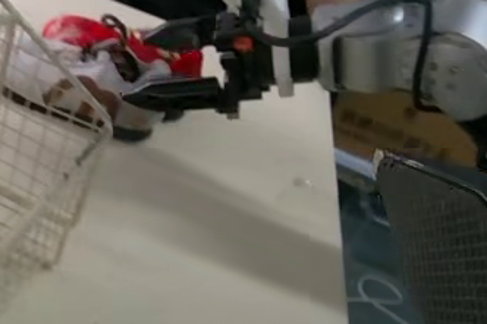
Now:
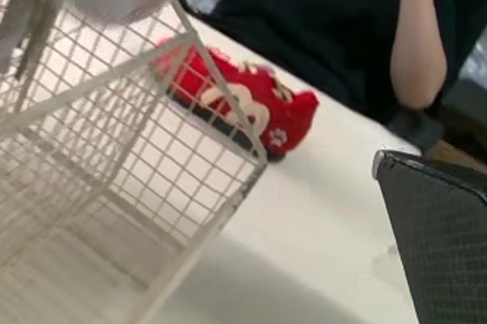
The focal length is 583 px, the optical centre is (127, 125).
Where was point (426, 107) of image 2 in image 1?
hidden
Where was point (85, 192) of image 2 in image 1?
out of view
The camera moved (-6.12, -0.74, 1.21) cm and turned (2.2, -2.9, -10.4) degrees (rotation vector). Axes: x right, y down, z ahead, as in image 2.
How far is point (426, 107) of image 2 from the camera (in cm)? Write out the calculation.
Same point in image 1: hidden, so can't triangulate
Estimated depth ≈ 108.3 cm
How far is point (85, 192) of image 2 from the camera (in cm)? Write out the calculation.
Same point in image 1: out of view, so can't triangulate
Estimated depth ≈ 36.7 cm
